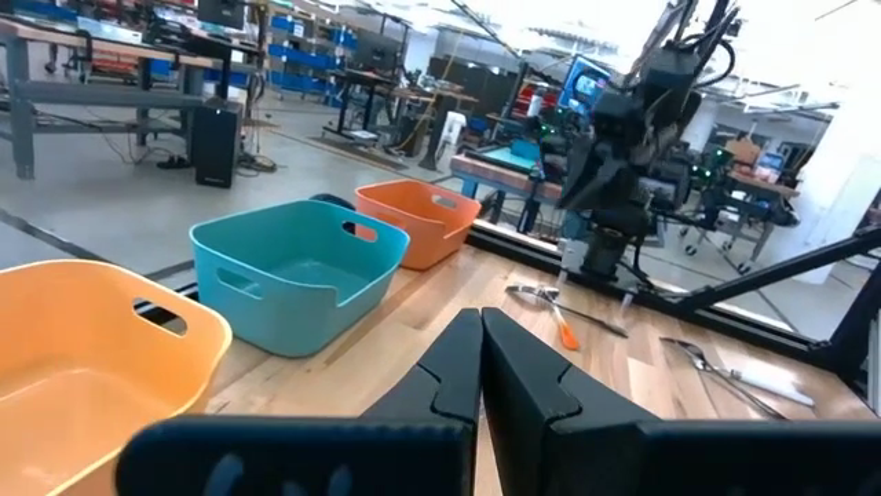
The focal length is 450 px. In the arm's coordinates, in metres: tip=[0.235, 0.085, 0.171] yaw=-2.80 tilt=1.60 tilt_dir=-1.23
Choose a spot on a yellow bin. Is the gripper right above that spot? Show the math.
Yellow bin: at (102, 374)
Where the gripper would land: below the image
Error right in the image ≈ -0.207 m
Error up in the image ≈ 0.159 m
Image right, in the arm's axes = (cos(yaw), sin(yaw)) = (cos(-2.80), sin(-2.80)) = (-0.942, -0.335)
Image up, in the arm's axes = (-sin(yaw), cos(yaw)) = (0.335, -0.942)
Move = error right × image right + error up × image up = -0.207 × (-0.942, -0.335) + 0.159 × (0.335, -0.942) = (0.248, -0.080) m
New position = tip + move = (0.235, 0.085) + (0.248, -0.080) = (0.483, 0.005) m
Length of the move = √(0.248² + (-0.080)²) = 0.261 m
Lined up (within 0.02 m)? 0.261 ≥ 0.02, so no
